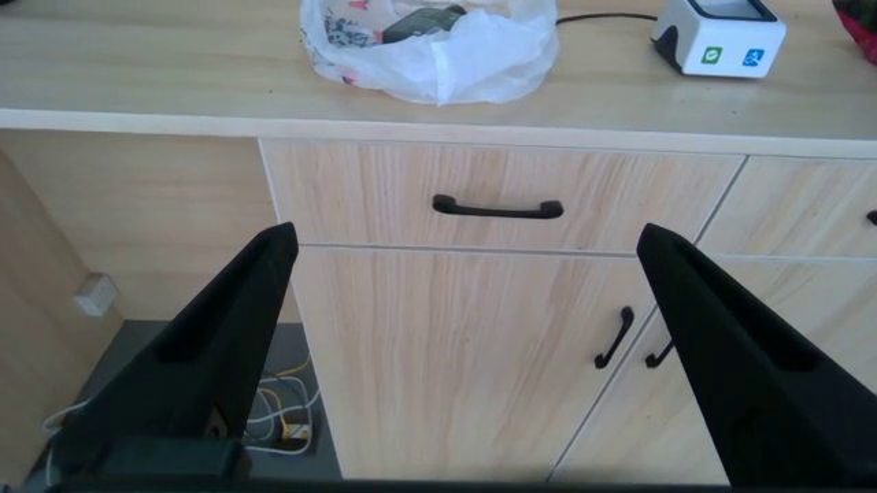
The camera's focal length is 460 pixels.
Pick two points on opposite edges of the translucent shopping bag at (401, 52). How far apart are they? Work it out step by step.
Physical size ≈ 24.2 cm
Opposite edges: (307, 52), (557, 52)
Apparent size = 557 - 307 = 250 px
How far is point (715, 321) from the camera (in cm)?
9.5
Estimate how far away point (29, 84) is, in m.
0.425
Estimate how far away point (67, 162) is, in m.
0.965
